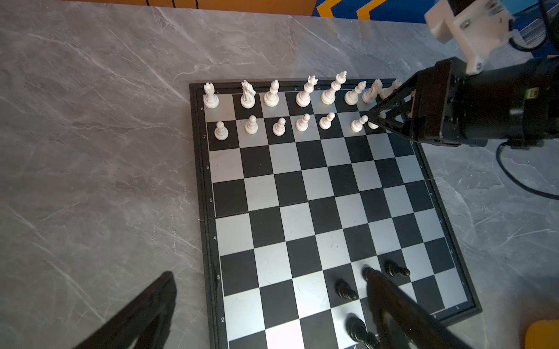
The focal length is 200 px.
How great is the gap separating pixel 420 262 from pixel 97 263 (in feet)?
1.19

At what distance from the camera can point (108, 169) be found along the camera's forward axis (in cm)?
22.2

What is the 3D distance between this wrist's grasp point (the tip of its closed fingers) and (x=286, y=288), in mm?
129

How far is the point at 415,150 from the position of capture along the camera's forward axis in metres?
0.29

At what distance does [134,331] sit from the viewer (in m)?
0.07

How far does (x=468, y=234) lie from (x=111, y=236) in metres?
0.47

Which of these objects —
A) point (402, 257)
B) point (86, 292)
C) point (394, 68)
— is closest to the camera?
point (86, 292)

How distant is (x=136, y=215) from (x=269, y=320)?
0.574 ft

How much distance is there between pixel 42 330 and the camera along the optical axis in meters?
0.18

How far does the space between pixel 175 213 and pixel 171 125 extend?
0.344 feet

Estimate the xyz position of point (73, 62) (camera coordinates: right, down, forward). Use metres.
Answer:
(-0.251, -0.128, 0.247)

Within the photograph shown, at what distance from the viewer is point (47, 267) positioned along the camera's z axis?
0.621 feet

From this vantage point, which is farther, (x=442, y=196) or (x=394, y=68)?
(x=394, y=68)

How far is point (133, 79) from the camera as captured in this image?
256 millimetres

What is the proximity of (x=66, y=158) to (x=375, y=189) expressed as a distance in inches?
14.48

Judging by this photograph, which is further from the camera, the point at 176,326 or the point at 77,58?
the point at 77,58

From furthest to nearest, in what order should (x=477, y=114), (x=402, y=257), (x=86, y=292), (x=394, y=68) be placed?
(x=394, y=68), (x=402, y=257), (x=86, y=292), (x=477, y=114)

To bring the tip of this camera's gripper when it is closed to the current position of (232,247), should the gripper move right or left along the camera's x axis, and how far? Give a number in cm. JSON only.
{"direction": "left", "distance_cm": 4.2}

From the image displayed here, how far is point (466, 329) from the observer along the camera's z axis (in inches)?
9.94

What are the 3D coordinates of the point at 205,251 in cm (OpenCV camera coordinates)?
(-6.8, 7.7, 19.9)

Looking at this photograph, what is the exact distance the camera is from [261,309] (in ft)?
0.64

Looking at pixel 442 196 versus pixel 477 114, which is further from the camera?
pixel 442 196

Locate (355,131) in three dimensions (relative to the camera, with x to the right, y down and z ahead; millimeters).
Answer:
(116, -52, 275)

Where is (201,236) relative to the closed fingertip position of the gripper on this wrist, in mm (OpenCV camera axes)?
(-73, 12, 108)

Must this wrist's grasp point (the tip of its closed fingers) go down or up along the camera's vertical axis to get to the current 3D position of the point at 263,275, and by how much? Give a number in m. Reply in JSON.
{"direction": "down", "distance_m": 0.051}

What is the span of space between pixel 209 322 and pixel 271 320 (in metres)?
0.06

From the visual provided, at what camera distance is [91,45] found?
10.14 inches
